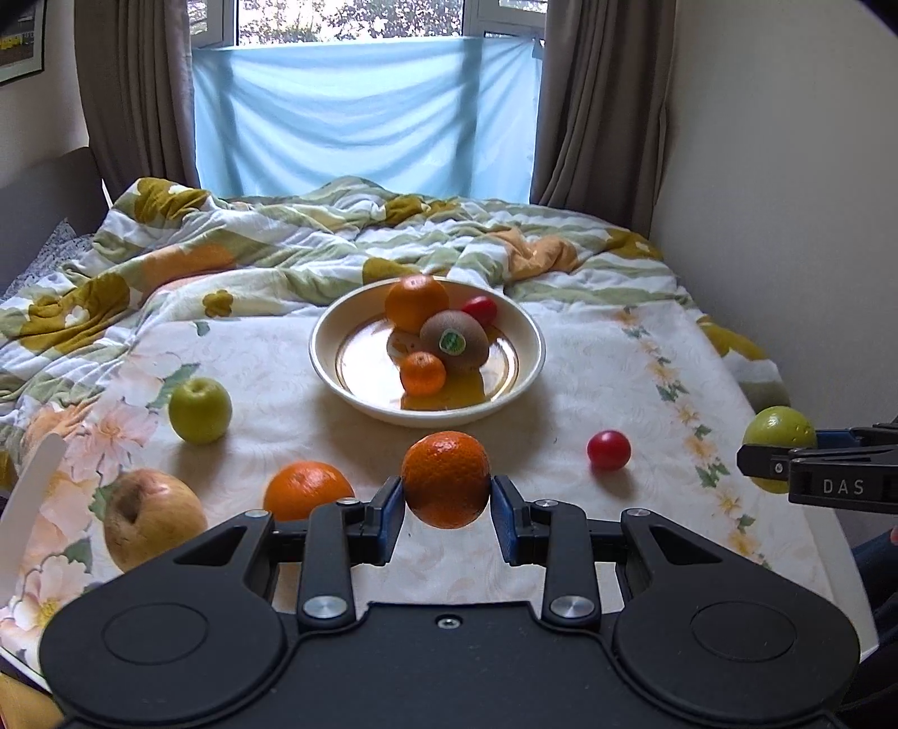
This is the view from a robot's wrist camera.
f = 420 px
the kiwi physical width (centimeters) = 5.8
camera depth of the small green apple at (201, 403) (centimeters) = 26.7
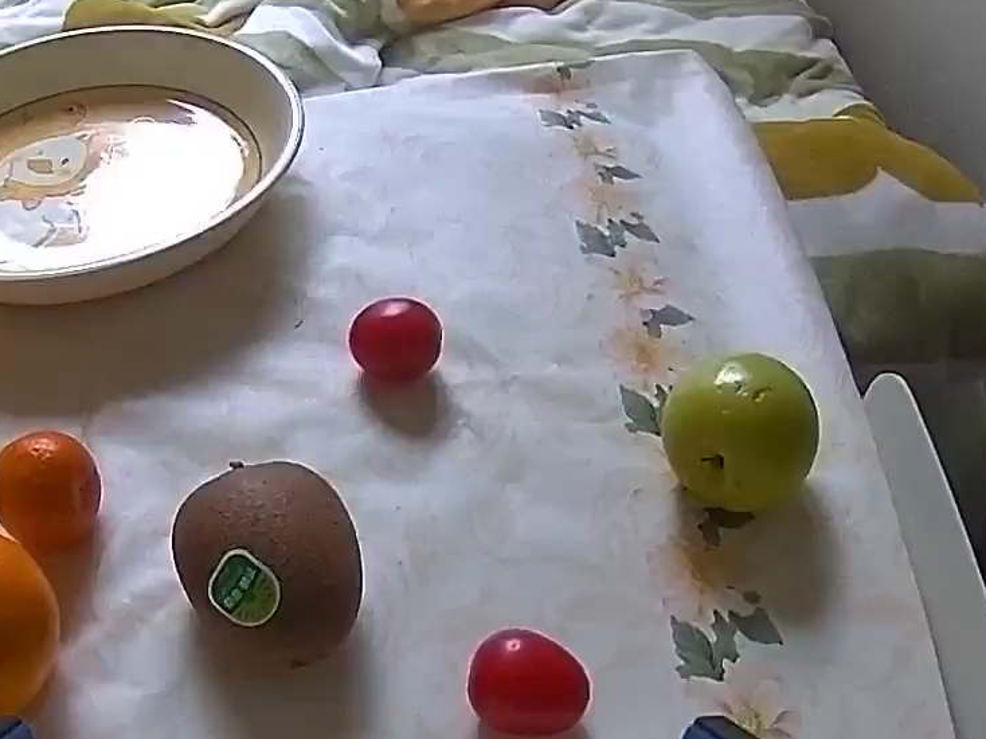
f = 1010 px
the red cherry tomato at (527, 684) physical width (centimeters) = 3.4
camera depth of the red cherry tomato at (527, 684) (centimeters) = 27.1
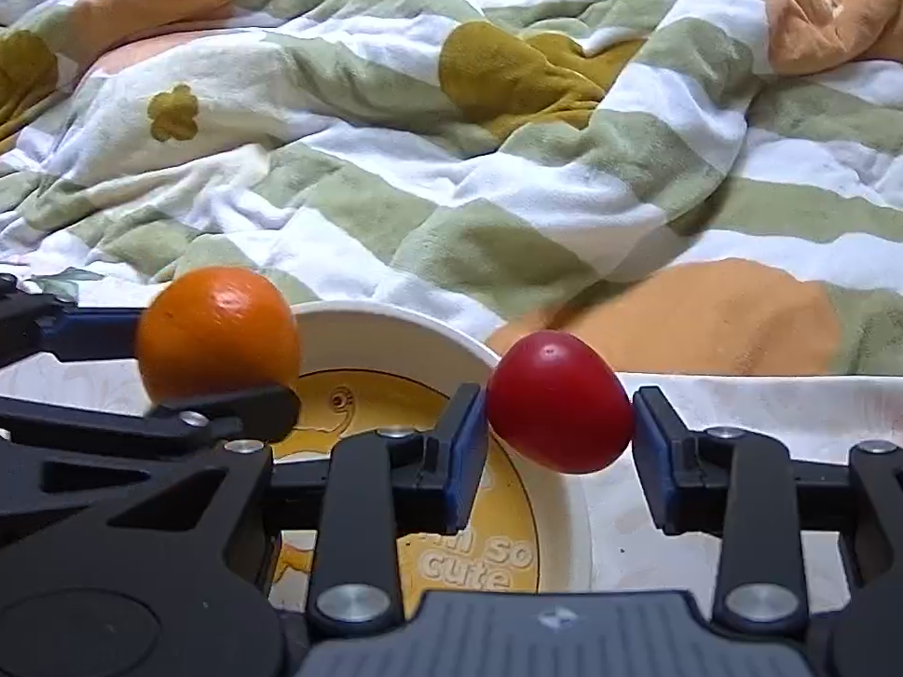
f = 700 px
the small red tomato physical width (centimeters) = 3.2
camera depth of the striped blanket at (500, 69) (centimeters) = 61.3
